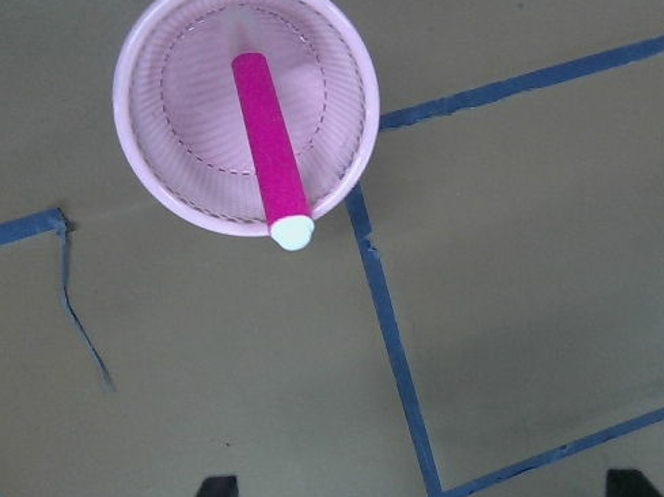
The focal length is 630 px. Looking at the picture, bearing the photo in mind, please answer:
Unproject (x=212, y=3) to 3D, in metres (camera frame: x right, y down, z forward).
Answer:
(-0.042, -0.087, 0.229)

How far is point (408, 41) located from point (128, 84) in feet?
0.515

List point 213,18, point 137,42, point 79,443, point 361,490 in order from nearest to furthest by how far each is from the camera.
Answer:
point 137,42 < point 213,18 < point 79,443 < point 361,490

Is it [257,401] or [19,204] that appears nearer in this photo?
[19,204]

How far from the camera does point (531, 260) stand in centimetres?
36.7

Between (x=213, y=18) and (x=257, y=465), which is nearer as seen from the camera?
(x=213, y=18)

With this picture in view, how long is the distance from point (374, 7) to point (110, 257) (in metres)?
0.182

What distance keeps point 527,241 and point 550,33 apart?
0.375 feet

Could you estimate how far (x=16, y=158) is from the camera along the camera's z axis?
0.308 meters

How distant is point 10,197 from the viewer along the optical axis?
31.3 cm

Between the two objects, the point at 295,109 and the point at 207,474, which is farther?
the point at 207,474

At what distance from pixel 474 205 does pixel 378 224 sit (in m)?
0.056

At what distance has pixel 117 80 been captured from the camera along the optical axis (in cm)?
21.4

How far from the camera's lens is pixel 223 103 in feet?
1.010

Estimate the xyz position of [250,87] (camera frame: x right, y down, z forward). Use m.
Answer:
(-0.034, -0.067, 0.266)

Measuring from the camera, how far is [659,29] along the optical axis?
33.7cm

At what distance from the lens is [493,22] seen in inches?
12.71

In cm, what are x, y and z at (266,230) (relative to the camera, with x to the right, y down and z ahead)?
(-2.4, -0.7, 23.7)

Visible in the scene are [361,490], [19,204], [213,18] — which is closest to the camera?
[213,18]

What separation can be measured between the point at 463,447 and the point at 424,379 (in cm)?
5.9

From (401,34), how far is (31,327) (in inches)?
9.46

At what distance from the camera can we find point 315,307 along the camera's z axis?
35.4cm

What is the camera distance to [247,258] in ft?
1.115
